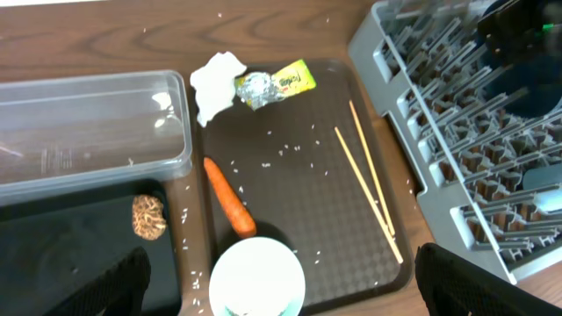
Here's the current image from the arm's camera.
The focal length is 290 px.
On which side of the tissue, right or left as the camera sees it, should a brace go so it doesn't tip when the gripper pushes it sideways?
Left

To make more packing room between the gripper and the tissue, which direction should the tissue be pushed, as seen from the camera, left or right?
Left

